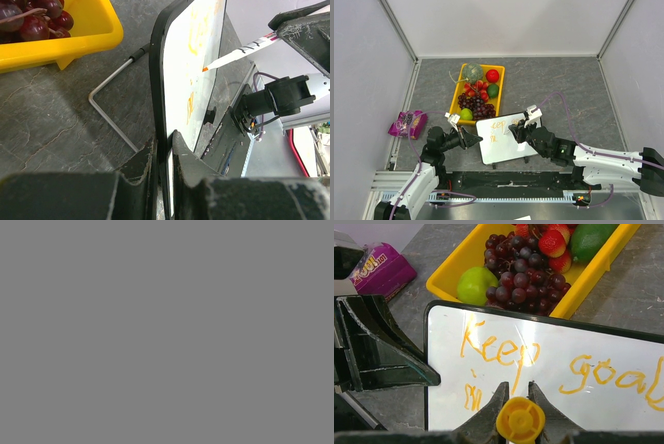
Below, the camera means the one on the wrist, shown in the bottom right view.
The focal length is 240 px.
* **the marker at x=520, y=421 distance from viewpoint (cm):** 8
